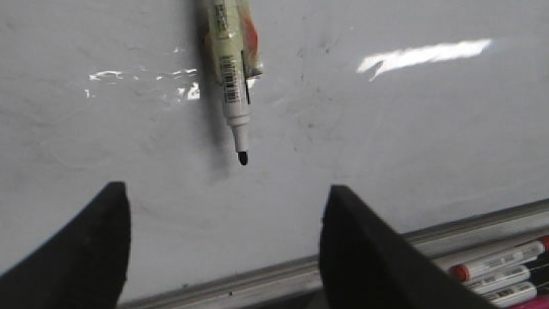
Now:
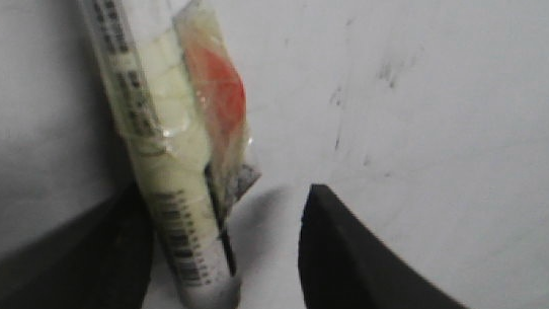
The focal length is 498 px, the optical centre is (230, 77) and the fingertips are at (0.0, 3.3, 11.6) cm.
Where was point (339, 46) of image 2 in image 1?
[300, 28]
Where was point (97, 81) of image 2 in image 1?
[198, 24]
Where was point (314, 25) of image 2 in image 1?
[287, 17]
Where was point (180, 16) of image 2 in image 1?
out of view
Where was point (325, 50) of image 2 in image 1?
[293, 29]
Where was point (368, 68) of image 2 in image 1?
[314, 41]
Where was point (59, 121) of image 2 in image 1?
[182, 42]
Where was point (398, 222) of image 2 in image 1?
[338, 127]
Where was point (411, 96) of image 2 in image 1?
[338, 58]
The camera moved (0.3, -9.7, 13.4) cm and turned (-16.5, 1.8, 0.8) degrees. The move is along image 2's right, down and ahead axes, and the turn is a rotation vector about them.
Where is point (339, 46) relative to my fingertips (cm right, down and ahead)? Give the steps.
Same point in image 1: (300, 28)
Lens distortion: small
Corrected for the turn = (300, 28) rotated by (16.5, -1.8, -0.8) degrees = (287, -126)
Disparity in y = -126 - 46 = -172 px
Pixels from centre = -126 - 77 = -203 px
Depth = (focal length * move down - pixels from centre * move ahead) / disparity = (498 * (-9.7) - (-203) * 13.4) / (-172) = (-4830.6 - (-2720.2)) / (-172) = -2110.4 / (-172) = 12.3 cm
Right of the camera = (x - centre x) * depth / focal length = (339 - 230) * 12.3 / 498 = 2.7 cm
Down from the camera = (y - centre y) * depth / focal length = (46 - 77) * 12.3 / 498 = -0.8 cm
From the fingertips = (right, down, depth) - fingertips = (2.7, -0.8, 12.3) - (0.0, 3.3, 11.6) = (2.7, -4.1, 0.7) cm
Between the fingers? no
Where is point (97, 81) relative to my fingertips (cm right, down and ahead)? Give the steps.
Same point in image 1: (198, 24)
Lens distortion: small
Corrected for the turn = (198, 24) rotated by (16.5, -1.8, -0.8) degrees = (177, -130)
Disparity in y = -130 - 81 = -211 px
Pixels from centre = -130 - 77 = -207 px
Depth = (focal length * move down - pixels from centre * move ahead) / disparity = (498 * (-9.7) - (-207) * 13.4) / (-211) = (-4830.6 - (-2773.8)) / (-211) = -2056.8 / (-211) = 9.7 cm
Right of the camera = (x - centre x) * depth / focal length = (97 - 230) * 9.7 / 498 = -2.6 cm
Down from the camera = (y - centre y) * depth / focal length = (81 - 77) * 9.7 / 498 = 0.1 cm
From the fingertips = (right, down, depth) - fingertips = (-2.6, 0.1, 9.7) - (0.0, 3.3, 11.6) = (-2.6, -3.2, -1.9) cm
Between the fingers? no
